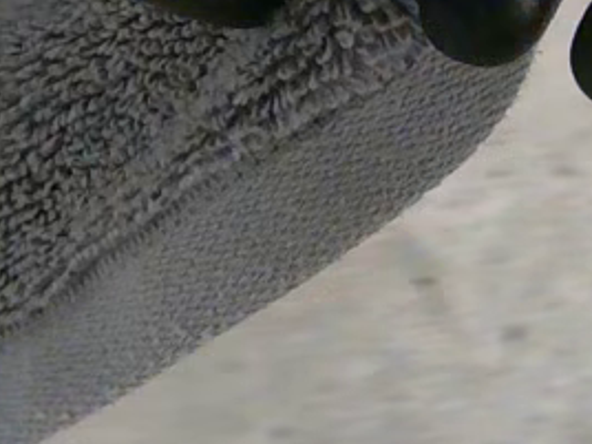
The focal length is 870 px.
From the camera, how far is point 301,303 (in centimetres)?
52.1

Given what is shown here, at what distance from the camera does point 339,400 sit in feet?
1.691

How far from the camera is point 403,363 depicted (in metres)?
0.523

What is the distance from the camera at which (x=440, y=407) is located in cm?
52.2

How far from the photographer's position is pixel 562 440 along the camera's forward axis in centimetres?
52.8

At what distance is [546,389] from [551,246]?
88 millimetres

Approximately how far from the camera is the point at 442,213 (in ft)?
1.776

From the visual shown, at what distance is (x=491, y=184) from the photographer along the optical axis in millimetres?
548

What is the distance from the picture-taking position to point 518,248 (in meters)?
0.543

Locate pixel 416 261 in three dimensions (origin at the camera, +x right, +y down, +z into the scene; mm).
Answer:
(74, 23, 533)

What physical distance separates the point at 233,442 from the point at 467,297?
0.528 feet

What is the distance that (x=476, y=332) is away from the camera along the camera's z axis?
0.531 meters

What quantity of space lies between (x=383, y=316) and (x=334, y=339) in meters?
0.032

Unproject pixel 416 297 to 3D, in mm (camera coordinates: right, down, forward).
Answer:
(73, 44, 530)

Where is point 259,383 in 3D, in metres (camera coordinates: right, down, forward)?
(-0.019, 0.090, 0.511)
